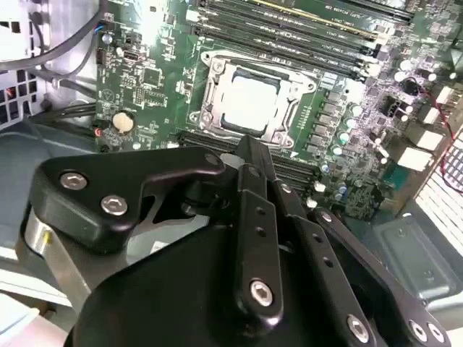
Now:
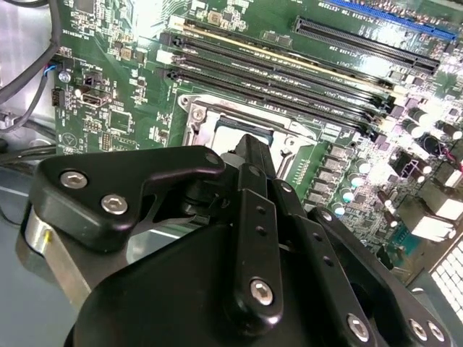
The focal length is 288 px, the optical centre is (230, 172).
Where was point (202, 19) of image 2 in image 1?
out of view
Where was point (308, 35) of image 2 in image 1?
out of view
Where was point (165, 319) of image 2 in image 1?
on the gripper
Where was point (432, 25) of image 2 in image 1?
out of view
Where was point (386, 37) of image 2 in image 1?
out of view
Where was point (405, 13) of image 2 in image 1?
out of view
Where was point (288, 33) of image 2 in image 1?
out of view
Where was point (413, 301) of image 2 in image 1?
on the gripper
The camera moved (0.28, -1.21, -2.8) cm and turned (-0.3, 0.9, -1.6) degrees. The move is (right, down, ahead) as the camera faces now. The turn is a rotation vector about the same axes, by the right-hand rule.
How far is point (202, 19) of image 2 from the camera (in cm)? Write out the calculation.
Same point in image 1: out of view, so can't triangulate
Depth ≈ 17.8 cm
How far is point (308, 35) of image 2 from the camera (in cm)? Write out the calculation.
Same point in image 1: out of view, so can't triangulate
Depth ≈ 16.9 cm
